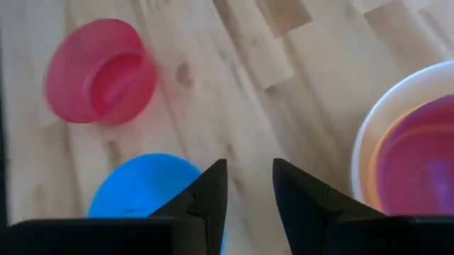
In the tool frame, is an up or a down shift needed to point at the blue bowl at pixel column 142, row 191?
In gripper coordinates, the vertical direction toward the blue bowl at pixel column 142, row 191 is down.

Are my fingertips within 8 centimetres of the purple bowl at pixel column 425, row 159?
no

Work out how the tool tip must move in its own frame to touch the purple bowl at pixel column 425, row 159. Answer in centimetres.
It's 14.2 centimetres to the right, 3.0 centimetres down and 6.4 centimetres forward in the gripper's frame.

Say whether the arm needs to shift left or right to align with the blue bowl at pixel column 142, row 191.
Left, that's it.

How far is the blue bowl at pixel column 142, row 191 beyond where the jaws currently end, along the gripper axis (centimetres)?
About 9.4 centimetres.

